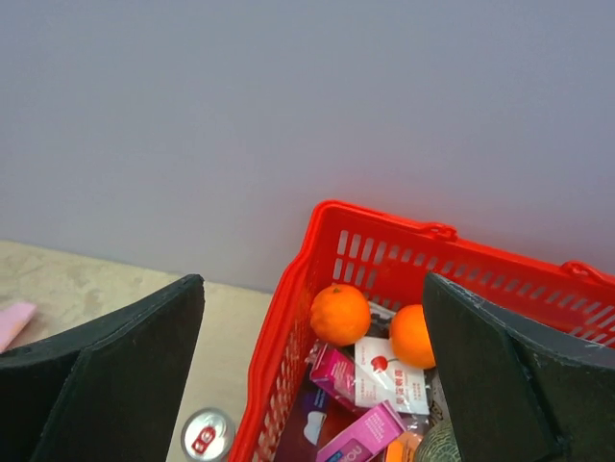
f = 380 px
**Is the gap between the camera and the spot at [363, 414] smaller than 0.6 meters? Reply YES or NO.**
YES.

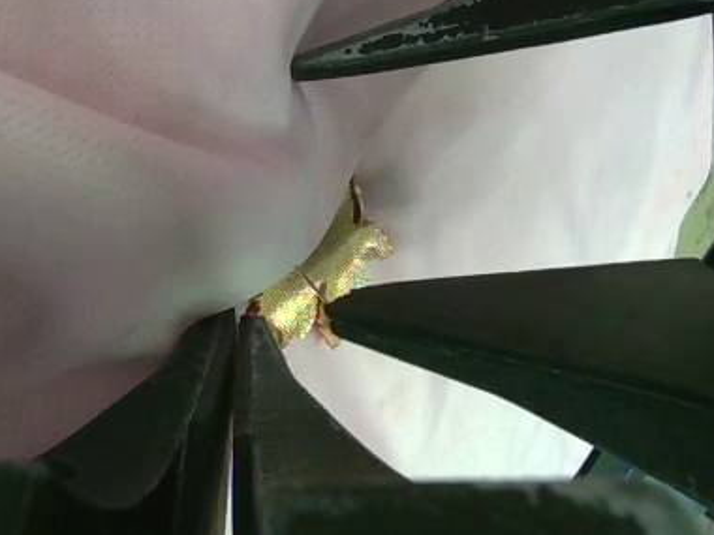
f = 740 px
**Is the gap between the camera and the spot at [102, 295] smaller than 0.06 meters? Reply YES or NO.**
NO.

